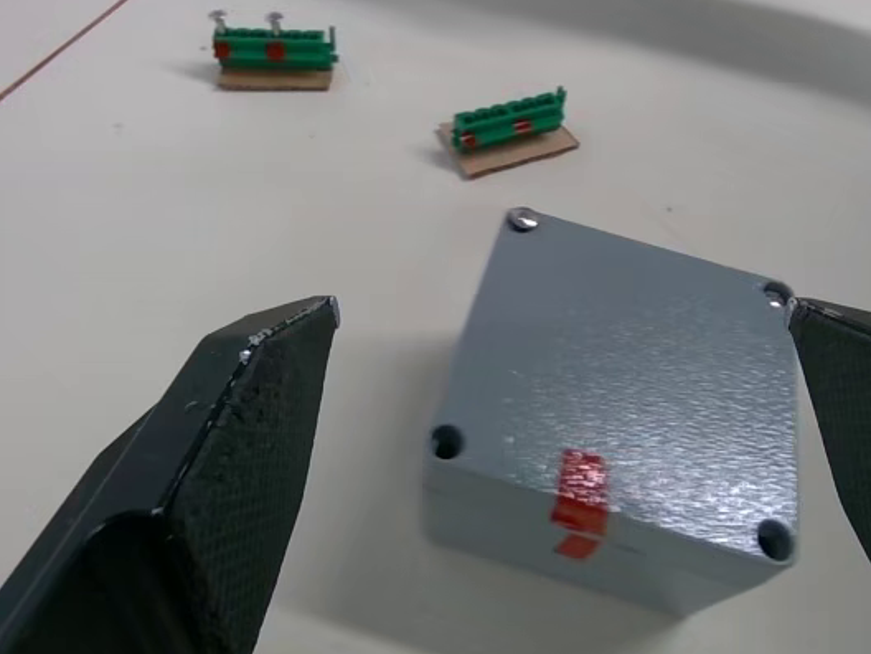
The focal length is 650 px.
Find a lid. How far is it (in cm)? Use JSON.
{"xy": [635, 359], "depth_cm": 14.3}
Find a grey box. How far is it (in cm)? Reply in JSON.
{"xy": [581, 507], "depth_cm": 12.5}
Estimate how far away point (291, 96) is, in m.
0.264
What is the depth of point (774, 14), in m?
0.358
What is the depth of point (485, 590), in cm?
15.9
